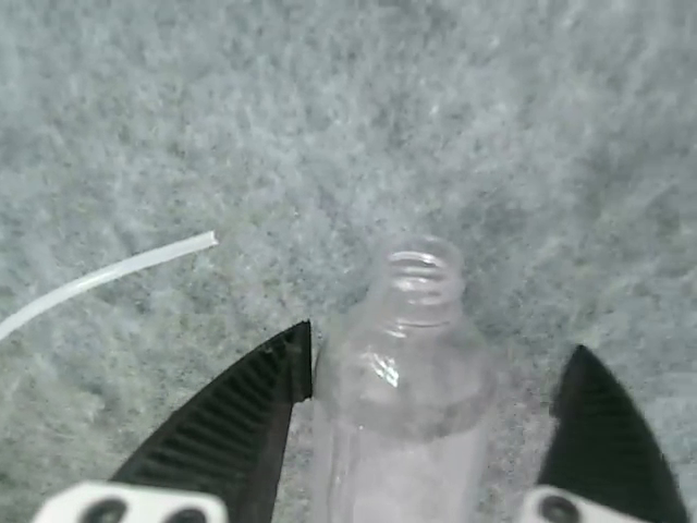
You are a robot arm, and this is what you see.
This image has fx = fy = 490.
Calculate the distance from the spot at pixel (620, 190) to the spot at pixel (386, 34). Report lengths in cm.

Approximately 7.0 cm.

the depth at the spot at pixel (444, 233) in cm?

Approximately 12.8 cm.

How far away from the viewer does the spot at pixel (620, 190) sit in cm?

Approximately 12.5 cm.

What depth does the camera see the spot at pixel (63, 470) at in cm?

Approximately 15.1 cm.

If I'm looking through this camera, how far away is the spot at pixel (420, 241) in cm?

Approximately 12.8 cm.

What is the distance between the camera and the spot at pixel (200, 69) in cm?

Approximately 11.2 cm.

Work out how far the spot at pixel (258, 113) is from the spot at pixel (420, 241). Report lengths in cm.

Approximately 5.1 cm.

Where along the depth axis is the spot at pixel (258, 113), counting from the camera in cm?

Approximately 11.5 cm.

